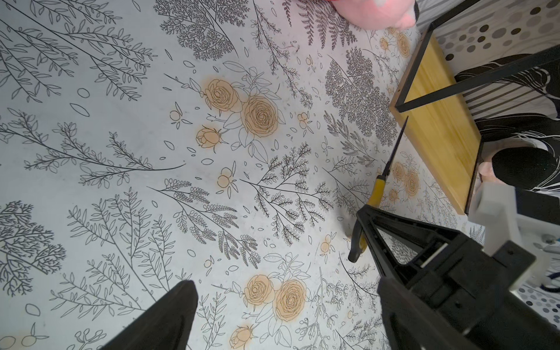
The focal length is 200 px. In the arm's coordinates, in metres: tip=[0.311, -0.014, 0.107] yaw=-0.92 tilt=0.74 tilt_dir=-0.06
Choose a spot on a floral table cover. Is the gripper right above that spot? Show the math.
Floral table cover: at (201, 120)
Where the gripper would land: (229, 242)
Error right in the picture ~ -0.026 m
Error up in the picture ~ 0.100 m
Picture right, in the arm's axes = (cos(yaw), sin(yaw)) = (cos(-0.92), sin(-0.92)) = (0.606, -0.796)
Picture up, in the arm's axes = (-sin(yaw), cos(yaw)) = (0.796, 0.606)
Move = error right * picture right + error up * picture up = -0.026 * (0.606, -0.796) + 0.100 * (0.796, 0.606) = (0.064, 0.081) m
New position = tip + move = (0.311, -0.014) + (0.064, 0.081) = (0.375, 0.067) m
Distance to move = sqrt(0.064**2 + 0.081**2) = 0.103 m
Lined up (within 0.02 m)? 0.103 >= 0.02, so no
